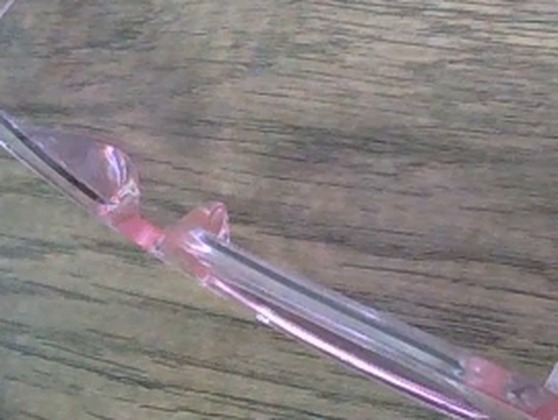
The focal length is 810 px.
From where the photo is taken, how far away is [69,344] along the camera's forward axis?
16.7 centimetres

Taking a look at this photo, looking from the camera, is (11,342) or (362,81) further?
(11,342)

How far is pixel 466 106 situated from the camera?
14.2cm

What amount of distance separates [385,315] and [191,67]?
0.067 m

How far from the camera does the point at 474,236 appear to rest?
0.448ft

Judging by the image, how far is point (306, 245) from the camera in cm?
15.0

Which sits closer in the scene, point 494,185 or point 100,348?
point 494,185

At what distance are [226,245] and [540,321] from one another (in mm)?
61

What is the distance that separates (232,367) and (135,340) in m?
0.021

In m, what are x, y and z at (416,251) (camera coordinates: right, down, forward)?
(0.024, 0.007, 0.140)

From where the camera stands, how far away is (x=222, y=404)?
0.492 ft

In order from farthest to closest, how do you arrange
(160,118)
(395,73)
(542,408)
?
(160,118), (395,73), (542,408)

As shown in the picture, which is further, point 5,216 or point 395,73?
point 5,216

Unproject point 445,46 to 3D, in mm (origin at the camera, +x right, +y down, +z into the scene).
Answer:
(31, -30, 147)

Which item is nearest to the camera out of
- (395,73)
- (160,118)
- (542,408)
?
(542,408)

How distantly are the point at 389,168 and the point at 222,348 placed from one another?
1.76 inches

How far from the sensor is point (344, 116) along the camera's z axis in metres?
0.152

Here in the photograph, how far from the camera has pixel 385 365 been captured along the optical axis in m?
0.138

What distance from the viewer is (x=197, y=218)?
0.528 ft

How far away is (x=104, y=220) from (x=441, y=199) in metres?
0.069

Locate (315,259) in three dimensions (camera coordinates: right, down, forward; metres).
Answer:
(0.007, 0.009, 0.148)

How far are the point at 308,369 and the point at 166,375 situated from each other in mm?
28

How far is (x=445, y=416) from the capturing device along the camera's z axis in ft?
0.433
